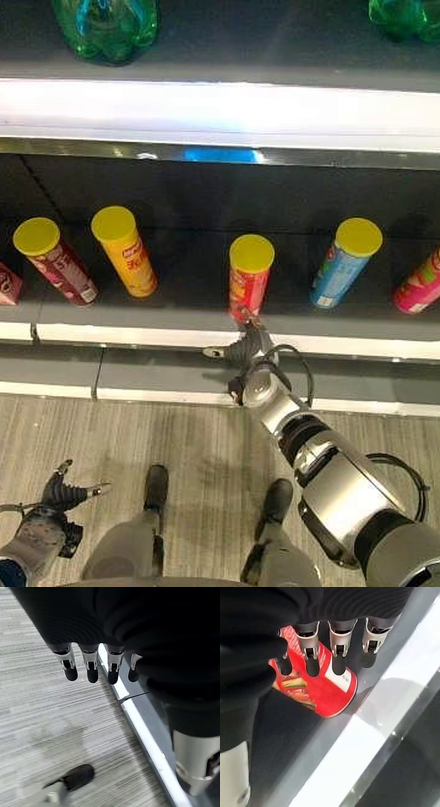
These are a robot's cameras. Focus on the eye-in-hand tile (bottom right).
In this picture, how far from the camera is the surface at (334, 628)?
A. 0.124 meters B. 0.060 meters C. 0.537 meters D. 0.258 meters
A.
Between the surface at (422, 788) and the surface at (368, 640), how far is it?
A. 0.395 meters B. 0.622 meters C. 0.160 meters D. 0.251 meters
C.
Say the depth of the surface at (380, 588).
A. 0.119 meters B. 0.064 meters C. 0.035 meters
B.
What's the camera depth reading for the surface at (422, 788)?
A. 0.283 meters B. 0.130 meters C. 0.192 meters D. 0.417 meters
C.
closer to camera: the surface at (368, 640) or the surface at (306, 620)?
A. the surface at (306, 620) B. the surface at (368, 640)
A.
From where this photo was taken, how far away is the surface at (433, 777)?
A. 0.086 meters B. 0.129 meters C. 0.192 meters D. 0.058 meters
C.
What's the distance between the surface at (306, 620) and the surface at (380, 588)?
A. 0.030 meters B. 0.011 meters C. 0.050 meters D. 0.018 meters
A.
